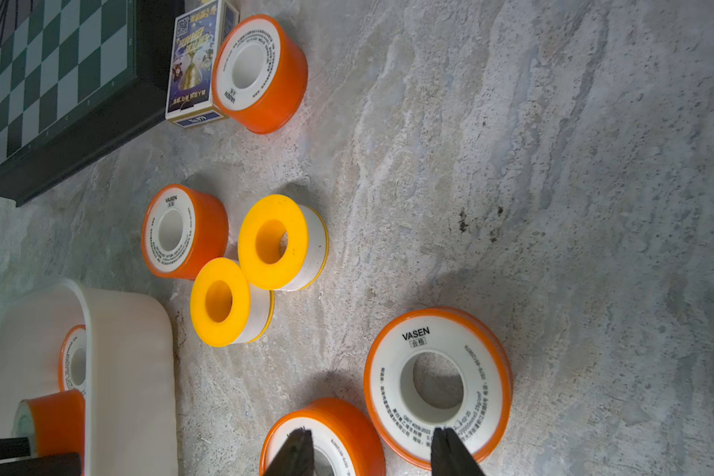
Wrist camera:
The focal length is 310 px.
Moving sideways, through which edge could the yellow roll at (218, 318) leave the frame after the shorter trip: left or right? Left.
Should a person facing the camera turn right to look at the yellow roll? Yes.
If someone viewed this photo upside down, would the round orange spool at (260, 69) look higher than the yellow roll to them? No.
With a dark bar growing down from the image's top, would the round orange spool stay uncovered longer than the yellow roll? No.
